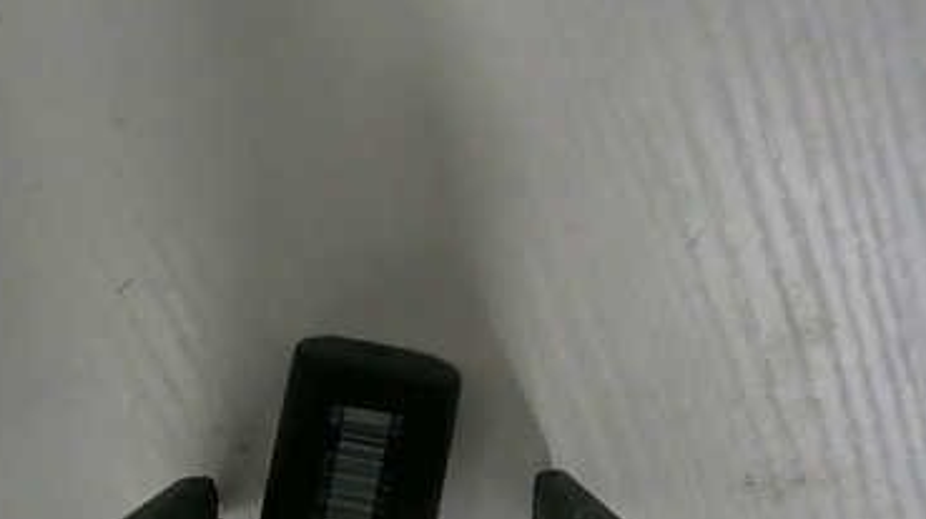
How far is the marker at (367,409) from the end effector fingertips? The fingertips are 0.019 meters from the marker at (367,409).
